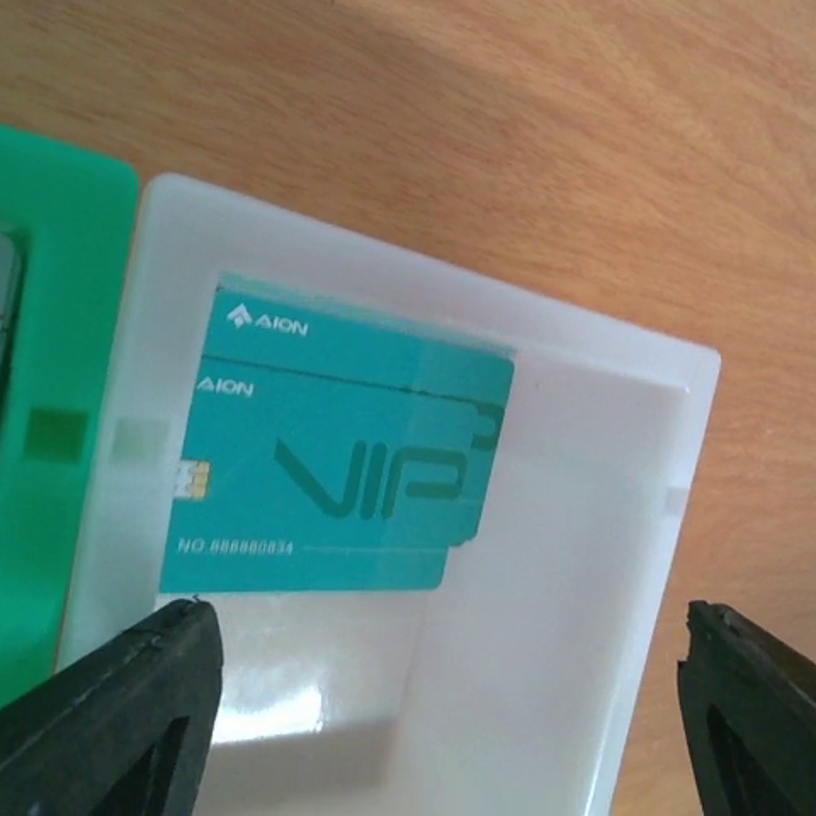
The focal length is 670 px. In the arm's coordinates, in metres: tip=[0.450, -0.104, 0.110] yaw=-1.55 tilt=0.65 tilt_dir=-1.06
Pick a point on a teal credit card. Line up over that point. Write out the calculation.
Teal credit card: pixel (342, 429)
Spot straight below the gripper: (274, 501)
Gap right in the image ≈ 0.017 m
Gap up in the image ≈ 0.016 m
Image right, in the arm's axes = (cos(yaw), sin(yaw)) = (cos(-1.55), sin(-1.55)) = (0.021, -1.000)
Image up, in the arm's axes = (-sin(yaw), cos(yaw)) = (1.000, 0.021)
Move = gap right * image right + gap up * image up = 0.017 * (0.021, -1.000) + 0.016 * (1.000, 0.021) = (0.016, -0.017) m
New position = tip + move = (0.450, -0.104) + (0.016, -0.017) = (0.466, -0.121) m
Distance to move = sqrt(0.016^2 + (-0.017)^2) = 0.023 m
Lined up before the move (within 0.02 m)? 0.023 >= 0.02, so no
